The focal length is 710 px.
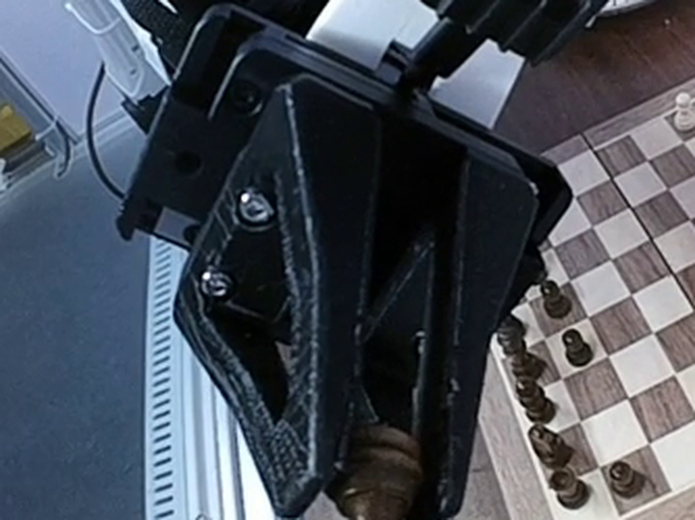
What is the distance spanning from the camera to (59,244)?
31.05 inches

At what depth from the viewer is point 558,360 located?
1.329 feet

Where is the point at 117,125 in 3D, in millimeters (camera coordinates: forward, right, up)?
(893, -306, 173)

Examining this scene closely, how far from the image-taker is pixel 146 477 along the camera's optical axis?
0.52m

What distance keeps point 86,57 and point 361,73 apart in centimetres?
79.7

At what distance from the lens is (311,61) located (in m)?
0.14

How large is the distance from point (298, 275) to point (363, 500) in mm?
38

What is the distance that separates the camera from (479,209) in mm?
137

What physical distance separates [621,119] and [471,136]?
37.0 cm

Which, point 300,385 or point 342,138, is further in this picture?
point 342,138

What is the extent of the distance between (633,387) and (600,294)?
0.07 meters

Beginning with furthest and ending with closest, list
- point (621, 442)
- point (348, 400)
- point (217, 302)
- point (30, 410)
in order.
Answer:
point (30, 410)
point (621, 442)
point (217, 302)
point (348, 400)

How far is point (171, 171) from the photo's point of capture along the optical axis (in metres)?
0.16

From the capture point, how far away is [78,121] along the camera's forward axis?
0.91m

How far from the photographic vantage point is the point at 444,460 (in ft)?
0.35

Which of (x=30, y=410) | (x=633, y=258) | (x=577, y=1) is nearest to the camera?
(x=577, y=1)

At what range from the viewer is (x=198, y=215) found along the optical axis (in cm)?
16.7

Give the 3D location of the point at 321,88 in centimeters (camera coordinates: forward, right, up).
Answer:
(13.5, -0.5, 3.3)

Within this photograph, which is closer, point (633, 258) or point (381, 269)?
point (381, 269)

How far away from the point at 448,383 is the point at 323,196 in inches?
1.48

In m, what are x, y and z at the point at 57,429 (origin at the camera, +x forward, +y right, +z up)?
(0.599, -0.264, -0.159)

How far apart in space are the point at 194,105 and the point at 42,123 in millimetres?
840

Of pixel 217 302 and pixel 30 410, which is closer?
pixel 217 302
